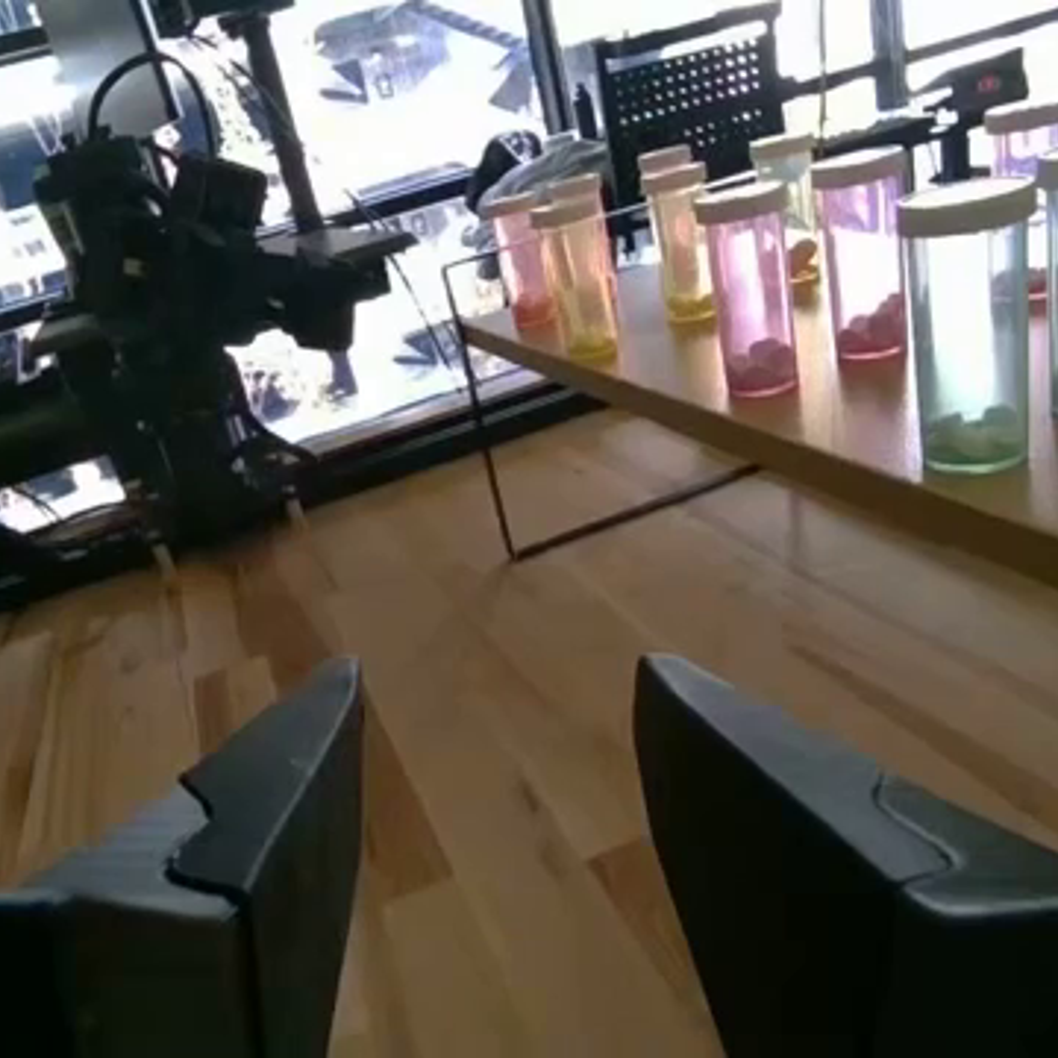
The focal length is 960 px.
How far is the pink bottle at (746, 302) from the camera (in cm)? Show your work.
True size ≈ 6.3 cm
Endpoints: (739, 190), (753, 395)
Size in the image = √((753 − 739)² + (395 − 190)²) = 205 px
Distance from the camera = focal length × true size / size in the image = 960 × 6.3 / 205 = 29.5 cm
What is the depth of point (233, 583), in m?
0.661
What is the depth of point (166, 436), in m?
0.720
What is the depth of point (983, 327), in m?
0.205
